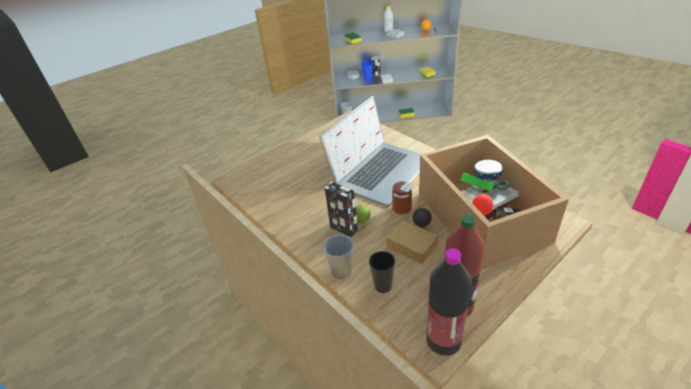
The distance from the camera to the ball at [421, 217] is 4.4 ft.
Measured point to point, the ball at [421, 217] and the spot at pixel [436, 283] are 1.5 ft apart.
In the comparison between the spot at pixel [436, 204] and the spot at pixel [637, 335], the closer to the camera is the spot at pixel [436, 204].
